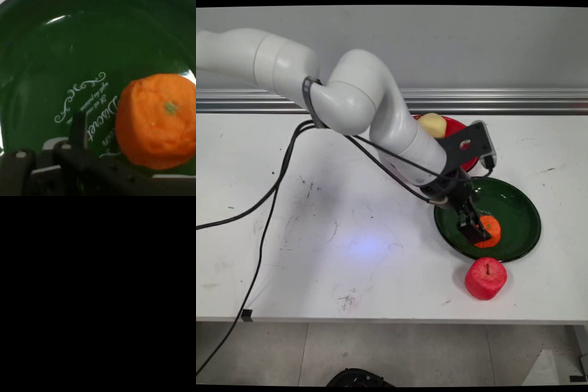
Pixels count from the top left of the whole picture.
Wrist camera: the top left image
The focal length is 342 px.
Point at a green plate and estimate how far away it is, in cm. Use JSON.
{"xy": [37, 54], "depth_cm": 26.9}
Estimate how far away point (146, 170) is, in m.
0.241
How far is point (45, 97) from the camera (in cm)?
26.0
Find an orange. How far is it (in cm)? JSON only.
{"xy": [161, 119], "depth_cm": 21.7}
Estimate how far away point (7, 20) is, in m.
0.256
